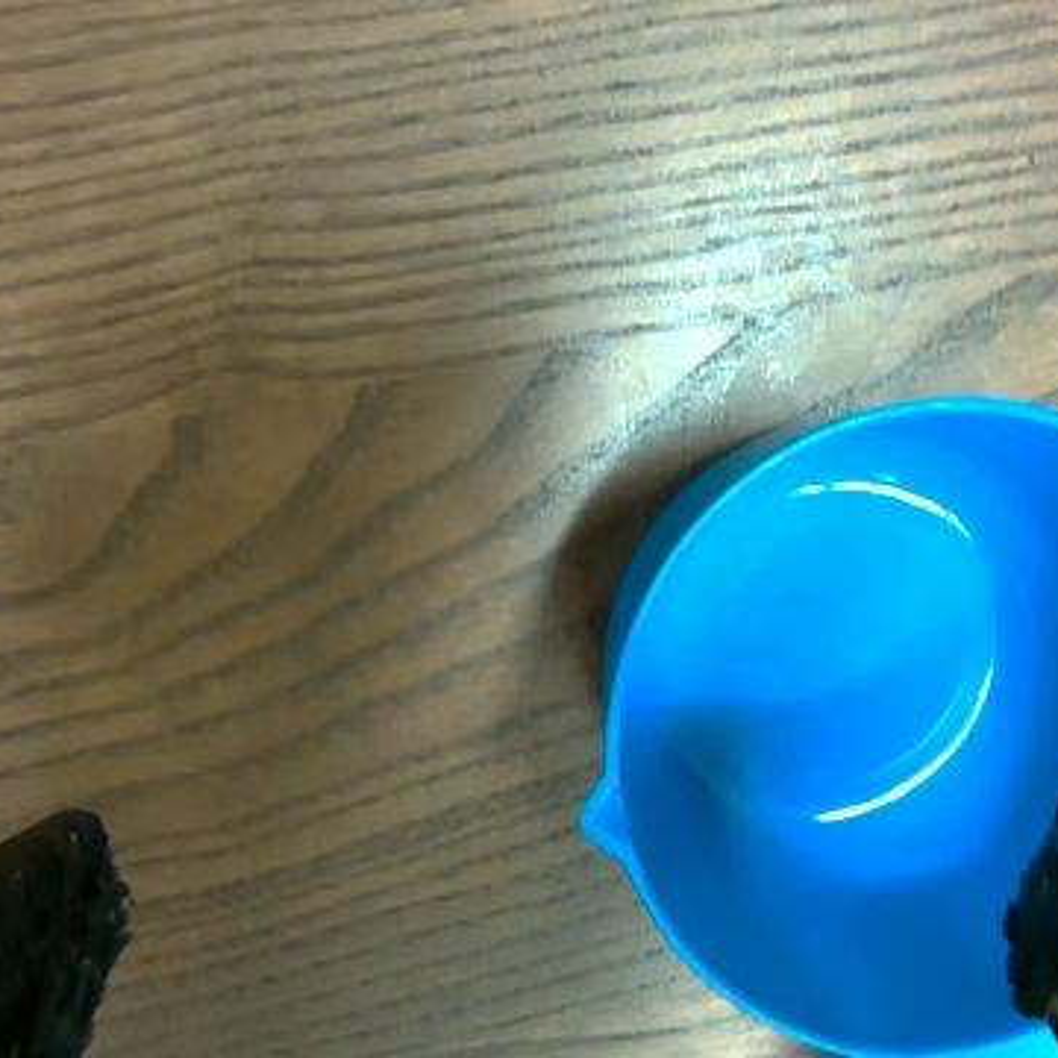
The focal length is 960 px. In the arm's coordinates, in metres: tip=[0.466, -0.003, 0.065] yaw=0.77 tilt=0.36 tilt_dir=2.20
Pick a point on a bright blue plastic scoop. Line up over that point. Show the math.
Bright blue plastic scoop: pixel (941, 633)
Spot straight below the gripper: (561, 686)
Gap right in the picture ≈ 0.066 m
Gap up in the picture ≈ 0.010 m
Picture right, in the arm's axes = (cos(yaw), sin(yaw)) = (cos(0.77), sin(0.77)) = (0.718, 0.696)
Picture up, in the arm's axes = (-sin(yaw), cos(yaw)) = (-0.696, 0.718)
Move = gap right × picture right + gap up × picture up = 0.066 × (0.718, 0.696) + 0.010 × (-0.696, 0.718) = (0.040, 0.053) m
Goal = tip + move = (0.466, -0.003) + (0.040, 0.053) = (0.506, 0.050) m
Length of the move = √(0.040² + 0.053²) = 0.066 m
Lined up to begin with (within 0.02 m)? 0.066 ≥ 0.02, so no
